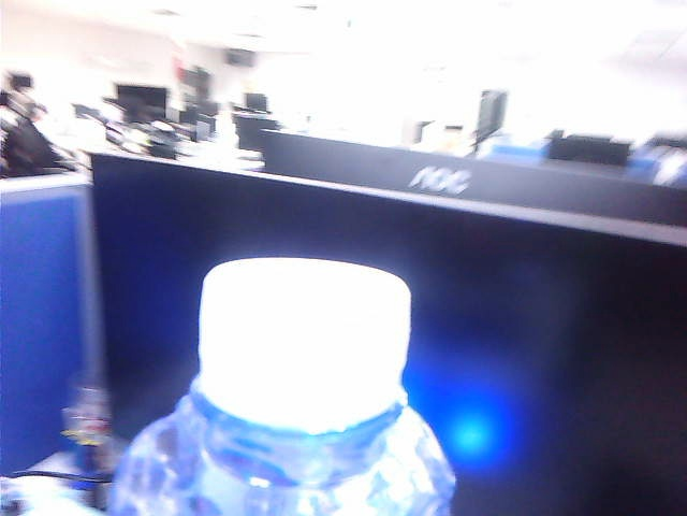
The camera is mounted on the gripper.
Depth check: which is nearer the camera, point (128, 195) or point (545, 86)?
Answer: Point (128, 195)
Of the two, point (539, 106) and point (610, 333), which is closest to the camera?
Answer: Point (610, 333)
How far from the camera would you say point (34, 62) is?
Answer: 4.66 m
Kindly provide the distance between point (34, 62) and point (34, 453).
Answer: 5.13 m
